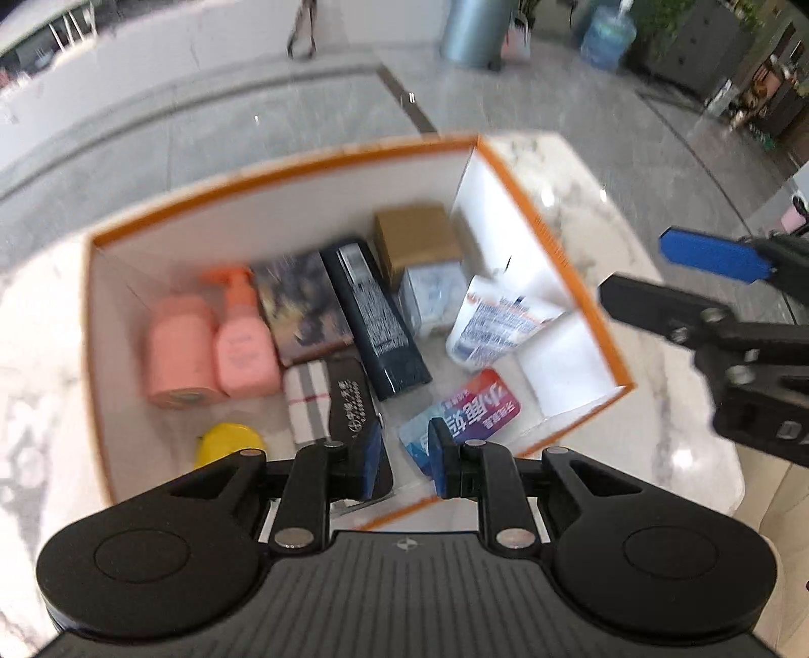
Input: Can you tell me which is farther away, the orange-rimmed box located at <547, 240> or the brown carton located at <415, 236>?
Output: The brown carton.
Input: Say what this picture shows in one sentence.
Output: A black gripper is positioned over an orange-rimmed white box holding assorted small items on a marbled white surface.
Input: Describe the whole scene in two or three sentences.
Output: A white, orange-edged open box sits on a marble-patterned surface and holds a pink pump bottle, a pink jar-like container, several boxes and packets, a white tube and a round yellow item. Black gripper parts with blue pads come in from the bottom and the right. Behind the surface is a grey tiled floor with a bin and a large blue water bottle in the background.
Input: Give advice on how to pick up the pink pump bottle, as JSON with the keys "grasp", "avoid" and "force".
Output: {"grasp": "close the fingers around the sides of the bottle's body and lift it straight up", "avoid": "pressing down on the pump head or knocking the pink container beside it", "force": "gentle but firm"}
